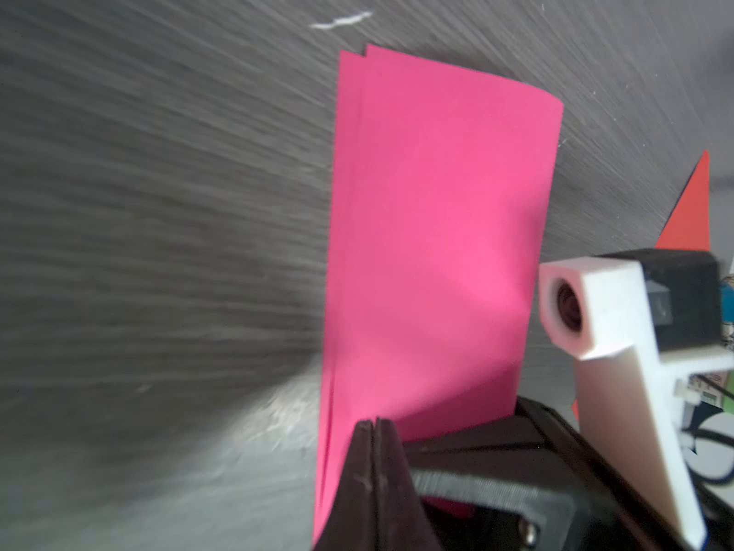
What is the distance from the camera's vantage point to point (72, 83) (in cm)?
6.6

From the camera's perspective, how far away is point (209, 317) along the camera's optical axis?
9.0 cm

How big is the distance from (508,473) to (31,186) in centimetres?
15.1

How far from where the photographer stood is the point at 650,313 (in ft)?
0.316

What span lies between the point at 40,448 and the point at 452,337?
125 millimetres

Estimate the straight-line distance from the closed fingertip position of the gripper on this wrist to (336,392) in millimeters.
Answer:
23

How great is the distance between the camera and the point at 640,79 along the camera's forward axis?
0.683 ft

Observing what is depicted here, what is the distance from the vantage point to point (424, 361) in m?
0.123

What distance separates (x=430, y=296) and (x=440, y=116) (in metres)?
0.062

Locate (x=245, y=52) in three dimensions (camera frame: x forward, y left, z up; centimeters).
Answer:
(8.2, 3.3, 5.7)

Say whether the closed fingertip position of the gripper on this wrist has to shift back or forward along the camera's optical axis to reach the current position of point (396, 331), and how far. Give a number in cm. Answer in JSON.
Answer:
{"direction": "forward", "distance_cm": 2.1}

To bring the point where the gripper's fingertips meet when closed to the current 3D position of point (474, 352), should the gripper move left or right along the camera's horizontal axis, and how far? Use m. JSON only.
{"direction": "right", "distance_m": 0.044}

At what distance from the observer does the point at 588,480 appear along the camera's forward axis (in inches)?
4.14

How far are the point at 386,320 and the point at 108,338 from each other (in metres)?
0.082

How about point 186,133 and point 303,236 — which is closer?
point 186,133

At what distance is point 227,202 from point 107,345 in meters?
0.046

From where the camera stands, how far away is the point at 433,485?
0.360 ft

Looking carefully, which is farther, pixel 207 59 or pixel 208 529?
pixel 208 529

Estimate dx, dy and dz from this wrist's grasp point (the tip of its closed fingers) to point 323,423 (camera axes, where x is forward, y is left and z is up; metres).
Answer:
(0.021, 0.016, -0.004)

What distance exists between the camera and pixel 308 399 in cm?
11.3

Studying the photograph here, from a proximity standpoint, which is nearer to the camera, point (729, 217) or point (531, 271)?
point (531, 271)

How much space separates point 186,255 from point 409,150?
78 millimetres

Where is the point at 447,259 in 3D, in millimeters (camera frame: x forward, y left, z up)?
(118, -31, 6)

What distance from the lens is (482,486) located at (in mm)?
105

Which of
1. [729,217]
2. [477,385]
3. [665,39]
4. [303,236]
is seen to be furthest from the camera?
[729,217]

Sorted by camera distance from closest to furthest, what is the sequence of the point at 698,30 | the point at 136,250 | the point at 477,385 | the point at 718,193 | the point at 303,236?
1. the point at 136,250
2. the point at 303,236
3. the point at 477,385
4. the point at 698,30
5. the point at 718,193

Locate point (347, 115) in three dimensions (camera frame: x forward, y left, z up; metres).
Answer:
(0.100, 0.006, 0.050)
